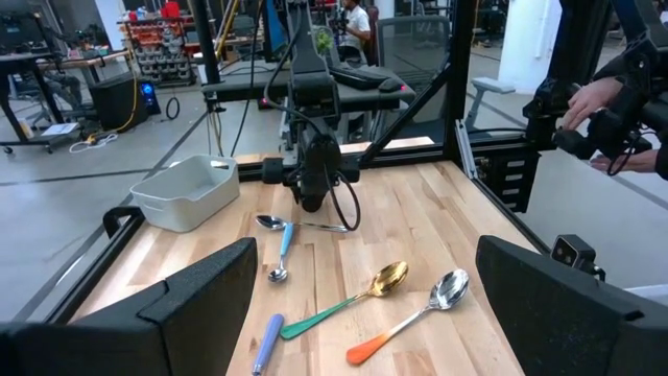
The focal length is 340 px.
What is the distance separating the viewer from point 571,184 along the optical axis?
2384 millimetres

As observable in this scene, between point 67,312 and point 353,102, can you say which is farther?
point 353,102

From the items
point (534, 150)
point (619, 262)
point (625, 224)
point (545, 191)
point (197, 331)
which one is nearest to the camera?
point (197, 331)

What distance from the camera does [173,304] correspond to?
0.065 metres

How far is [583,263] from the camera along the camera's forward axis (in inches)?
18.01

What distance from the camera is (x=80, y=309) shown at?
1.659 feet

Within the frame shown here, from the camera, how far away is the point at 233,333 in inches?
3.54

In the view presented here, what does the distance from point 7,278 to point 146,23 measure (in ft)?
14.440

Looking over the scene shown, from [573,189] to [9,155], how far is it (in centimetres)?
554.4

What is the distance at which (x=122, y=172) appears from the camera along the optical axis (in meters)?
3.142

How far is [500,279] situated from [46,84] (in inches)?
199.42

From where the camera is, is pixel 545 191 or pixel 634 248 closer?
pixel 634 248

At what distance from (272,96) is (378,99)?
1.291 feet

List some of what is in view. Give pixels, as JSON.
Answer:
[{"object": "white tray", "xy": [189, 193]}]

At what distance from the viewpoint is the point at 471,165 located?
78.8 cm

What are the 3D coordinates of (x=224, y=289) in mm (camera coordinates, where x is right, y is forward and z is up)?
(-28, 84, -25)

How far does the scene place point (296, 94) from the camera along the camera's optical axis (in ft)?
1.774

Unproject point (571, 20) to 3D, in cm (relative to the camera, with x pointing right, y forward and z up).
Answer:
(50.7, 72.2, 36.9)
